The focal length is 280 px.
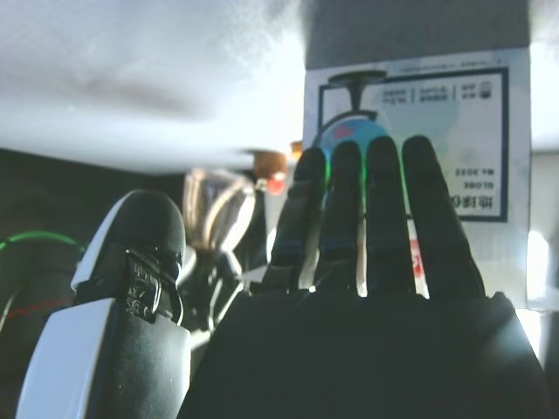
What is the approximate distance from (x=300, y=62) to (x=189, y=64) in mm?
79

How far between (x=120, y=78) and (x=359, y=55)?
187mm

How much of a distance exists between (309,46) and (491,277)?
17.5cm

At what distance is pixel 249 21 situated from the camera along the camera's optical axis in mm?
154

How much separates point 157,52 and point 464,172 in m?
0.211

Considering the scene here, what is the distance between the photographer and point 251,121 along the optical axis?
306 mm

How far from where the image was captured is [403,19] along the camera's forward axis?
0.146m

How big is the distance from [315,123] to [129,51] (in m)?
0.133

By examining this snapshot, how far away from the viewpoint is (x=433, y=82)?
0.572 ft

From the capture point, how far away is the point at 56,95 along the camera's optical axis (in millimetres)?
263

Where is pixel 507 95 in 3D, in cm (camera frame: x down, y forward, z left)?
(-7.1, 16.3, -12.3)

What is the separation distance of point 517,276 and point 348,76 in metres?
0.160

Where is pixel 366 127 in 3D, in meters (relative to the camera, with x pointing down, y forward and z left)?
(-0.058, 0.182, -0.046)

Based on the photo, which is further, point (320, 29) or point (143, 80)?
point (143, 80)

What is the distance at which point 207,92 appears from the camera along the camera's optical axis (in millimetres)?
243

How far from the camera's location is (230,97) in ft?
0.822

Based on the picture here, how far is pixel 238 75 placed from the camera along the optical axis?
8.39 inches

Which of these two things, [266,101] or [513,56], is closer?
[513,56]

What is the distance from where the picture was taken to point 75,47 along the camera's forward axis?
186 mm

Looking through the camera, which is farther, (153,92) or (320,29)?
(153,92)

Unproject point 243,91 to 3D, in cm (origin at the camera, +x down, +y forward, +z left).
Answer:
(-10.6, 23.7, 4.4)
